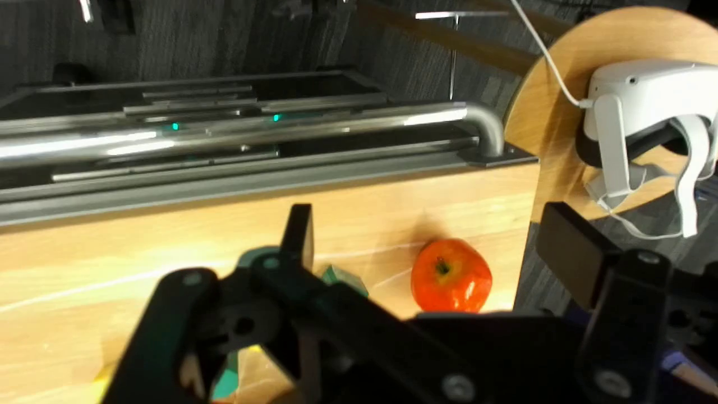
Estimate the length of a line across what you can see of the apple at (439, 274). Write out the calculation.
Real span: about 7.5 cm
Opposite edges: (410, 274), (492, 275)
Span in the image = sqrt((492 - 410)^2 + (275 - 274)^2) = 82 px
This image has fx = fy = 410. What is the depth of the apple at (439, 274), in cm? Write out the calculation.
Distance = focal length * real span / span in the image = 410 * 7.5 / 82 = 37.5 cm
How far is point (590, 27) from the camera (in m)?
0.48
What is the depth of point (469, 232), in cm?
43.1
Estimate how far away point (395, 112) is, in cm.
37.8
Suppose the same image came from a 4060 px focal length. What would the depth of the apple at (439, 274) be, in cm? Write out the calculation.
Distance = focal length * real span / span in the image = 4060 * 7.5 / 82 = 371.3 cm
